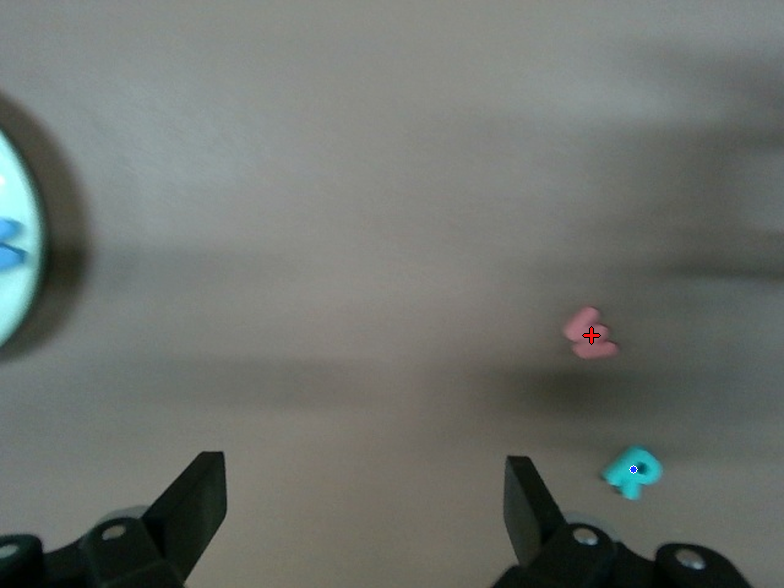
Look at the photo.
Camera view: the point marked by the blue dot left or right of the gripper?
To reach the point marked by the blue dot, the hand has to go right.
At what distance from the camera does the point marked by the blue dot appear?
The distance between the lens and the point marked by the blue dot is 33.3 cm.
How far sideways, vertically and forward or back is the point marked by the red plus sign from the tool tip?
Using the gripper's own axes, the move from the fingertips to the point marked by the red plus sign is 14.2 cm to the right, 2.4 cm up and 15.9 cm forward.
